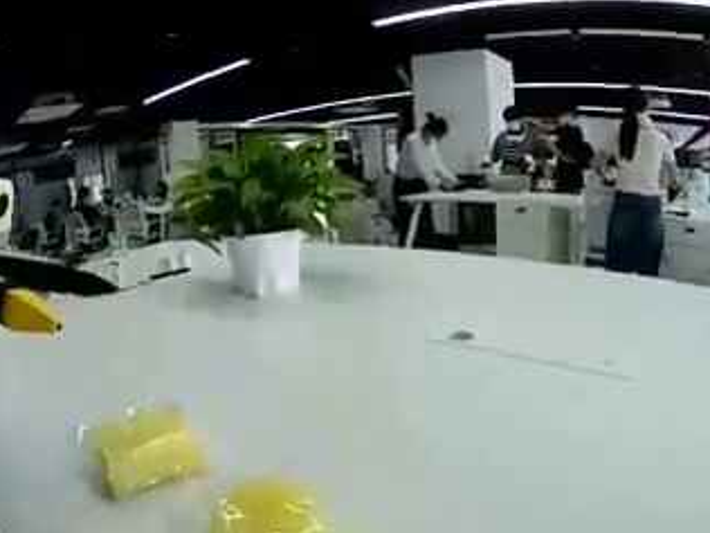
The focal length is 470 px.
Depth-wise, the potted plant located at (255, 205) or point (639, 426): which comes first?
From the camera's viewpoint, the closer of the potted plant located at (255, 205) and point (639, 426) is point (639, 426).

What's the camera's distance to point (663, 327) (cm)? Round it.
Relative to the camera, point (663, 327) sits at a depth of 68 cm.

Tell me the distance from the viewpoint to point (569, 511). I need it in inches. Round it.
Point (569, 511) appears at a camera distance of 11 in.

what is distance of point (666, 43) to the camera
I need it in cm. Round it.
The distance from the camera to point (666, 43) is 423 cm.

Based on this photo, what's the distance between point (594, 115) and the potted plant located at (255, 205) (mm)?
Point (594, 115) and the potted plant located at (255, 205) are 6110 mm apart.

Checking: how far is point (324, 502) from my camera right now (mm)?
The distance between the lens and point (324, 502) is 325 mm.

